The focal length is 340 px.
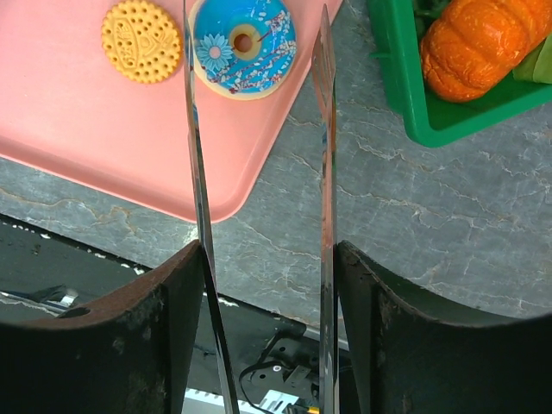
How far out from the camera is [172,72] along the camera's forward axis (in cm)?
22.5

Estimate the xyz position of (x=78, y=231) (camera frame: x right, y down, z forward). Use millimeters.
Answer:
(-154, 18, 263)

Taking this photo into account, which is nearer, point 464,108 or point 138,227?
point 464,108

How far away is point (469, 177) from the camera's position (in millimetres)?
306

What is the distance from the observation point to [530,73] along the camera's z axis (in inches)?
8.58

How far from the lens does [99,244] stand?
0.888ft

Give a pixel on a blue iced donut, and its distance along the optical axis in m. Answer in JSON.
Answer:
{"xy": [243, 44], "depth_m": 0.201}

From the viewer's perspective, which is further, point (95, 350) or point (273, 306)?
point (273, 306)

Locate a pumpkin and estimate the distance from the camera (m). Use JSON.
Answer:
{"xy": [483, 44], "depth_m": 0.181}

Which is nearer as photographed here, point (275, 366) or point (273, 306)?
point (273, 306)

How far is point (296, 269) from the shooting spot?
0.314 m

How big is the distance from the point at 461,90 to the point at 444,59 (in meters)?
0.023

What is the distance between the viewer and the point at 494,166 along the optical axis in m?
0.306

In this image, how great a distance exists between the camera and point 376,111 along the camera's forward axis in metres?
0.266

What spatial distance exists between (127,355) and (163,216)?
21.2cm

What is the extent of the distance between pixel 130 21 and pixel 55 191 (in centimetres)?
13.4

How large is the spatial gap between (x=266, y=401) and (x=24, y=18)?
0.399m

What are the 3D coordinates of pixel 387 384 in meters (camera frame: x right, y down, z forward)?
(0.028, 0.044, 0.084)

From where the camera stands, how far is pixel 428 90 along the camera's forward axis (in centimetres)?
23.2
